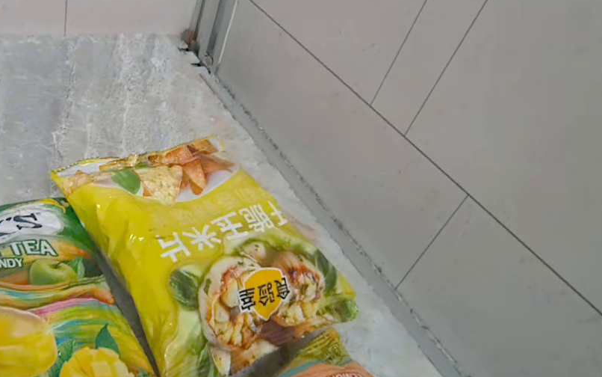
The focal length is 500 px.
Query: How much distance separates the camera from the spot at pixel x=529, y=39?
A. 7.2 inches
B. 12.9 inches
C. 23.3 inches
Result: B
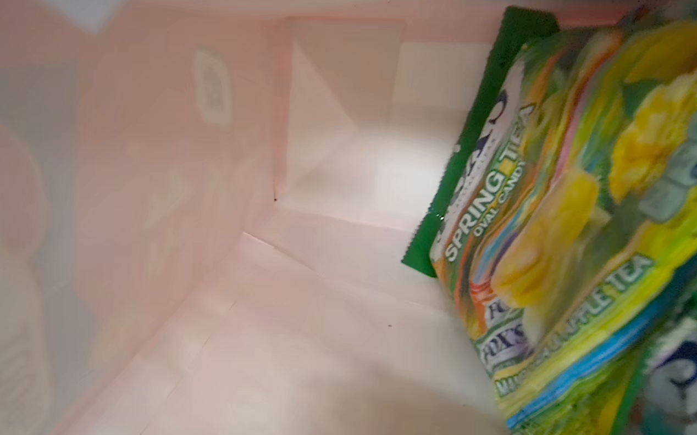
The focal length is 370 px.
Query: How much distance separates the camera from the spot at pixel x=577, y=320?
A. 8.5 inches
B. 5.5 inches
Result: B
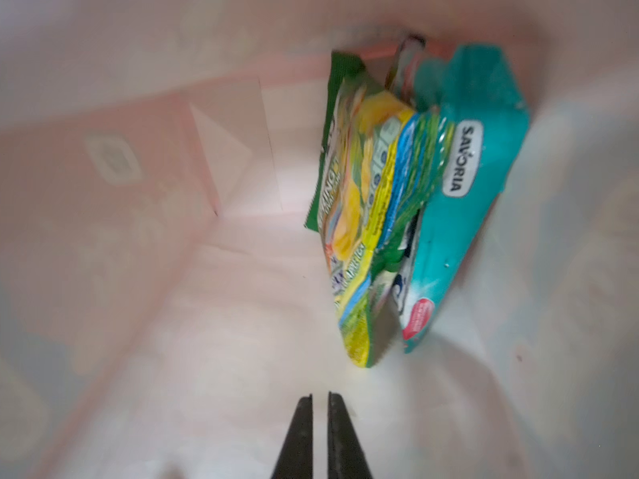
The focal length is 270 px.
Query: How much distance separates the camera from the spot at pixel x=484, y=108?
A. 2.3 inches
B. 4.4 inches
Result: B
